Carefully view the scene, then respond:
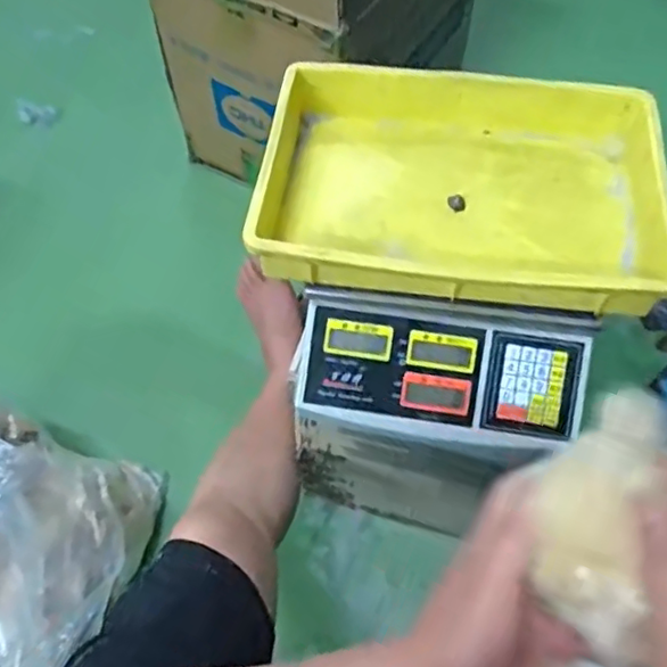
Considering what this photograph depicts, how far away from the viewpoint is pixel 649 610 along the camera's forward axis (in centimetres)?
29.9

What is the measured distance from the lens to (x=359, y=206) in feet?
2.065

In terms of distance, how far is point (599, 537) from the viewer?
334 millimetres

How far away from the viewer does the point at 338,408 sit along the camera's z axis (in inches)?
24.26

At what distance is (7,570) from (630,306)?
2.433 feet

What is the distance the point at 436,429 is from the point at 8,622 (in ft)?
1.839

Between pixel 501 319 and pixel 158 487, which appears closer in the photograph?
pixel 501 319

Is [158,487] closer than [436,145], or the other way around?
[436,145]

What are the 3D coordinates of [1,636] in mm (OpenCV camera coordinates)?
(-383, 351, 786)

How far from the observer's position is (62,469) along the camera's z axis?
2.671 ft

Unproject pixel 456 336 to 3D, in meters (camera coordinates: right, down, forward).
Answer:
(0.113, 0.002, 0.600)

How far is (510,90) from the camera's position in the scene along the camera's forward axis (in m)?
0.652

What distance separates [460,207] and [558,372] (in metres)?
0.179

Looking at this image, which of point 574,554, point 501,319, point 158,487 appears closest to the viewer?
point 574,554

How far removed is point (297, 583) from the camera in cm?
94.9

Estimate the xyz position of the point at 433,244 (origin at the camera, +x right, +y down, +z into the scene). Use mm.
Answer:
(92, -83, 607)

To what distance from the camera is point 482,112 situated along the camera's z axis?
67.1 cm

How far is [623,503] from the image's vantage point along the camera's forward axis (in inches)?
13.09

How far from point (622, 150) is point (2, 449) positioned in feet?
2.347

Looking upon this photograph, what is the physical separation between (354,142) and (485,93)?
0.141m

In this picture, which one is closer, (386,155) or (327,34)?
(386,155)

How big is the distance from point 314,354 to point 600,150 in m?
0.351

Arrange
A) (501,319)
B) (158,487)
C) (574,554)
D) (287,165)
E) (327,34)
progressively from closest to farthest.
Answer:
(574,554), (501,319), (287,165), (327,34), (158,487)
